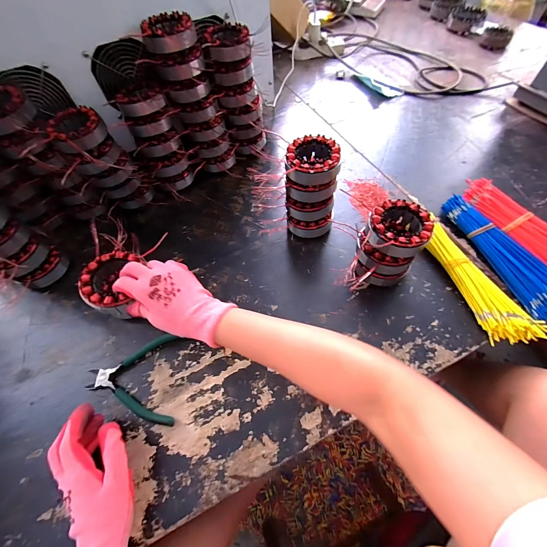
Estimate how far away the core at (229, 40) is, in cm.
49.7
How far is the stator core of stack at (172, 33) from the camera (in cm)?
45.5
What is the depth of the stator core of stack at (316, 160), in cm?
42.8
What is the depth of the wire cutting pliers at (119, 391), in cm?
38.7
